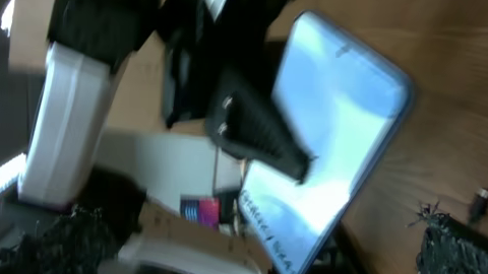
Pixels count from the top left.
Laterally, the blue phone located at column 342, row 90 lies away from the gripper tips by 0.03m right.
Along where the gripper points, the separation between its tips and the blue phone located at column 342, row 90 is 0.07m.
